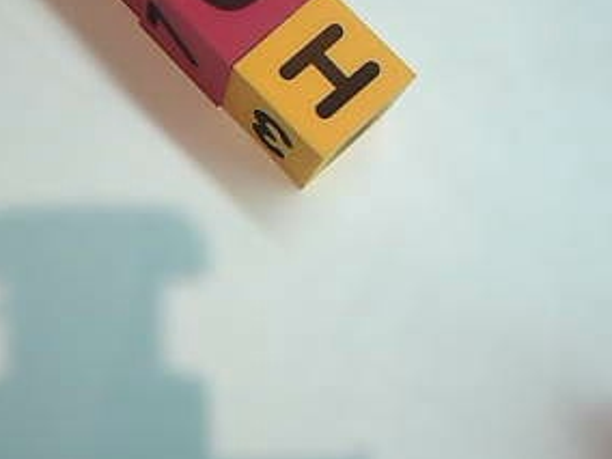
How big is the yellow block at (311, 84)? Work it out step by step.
Physical size: about 6.0 cm
Edge pixels: (258, 138), (368, 28)
Size in the image = sqrt((368 - 258)^2 + (138 - 28)^2) = 156 px
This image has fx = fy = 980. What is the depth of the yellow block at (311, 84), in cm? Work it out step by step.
Depth = focal length * physical size / size in the image = 980 * 6.0 / 156 = 37.7 cm
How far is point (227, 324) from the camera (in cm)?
39.2
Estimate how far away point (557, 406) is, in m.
0.389
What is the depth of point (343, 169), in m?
0.411
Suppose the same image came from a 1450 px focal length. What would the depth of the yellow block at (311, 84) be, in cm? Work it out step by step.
Depth = focal length * physical size / size in the image = 1450 * 6.0 / 156 = 55.8 cm
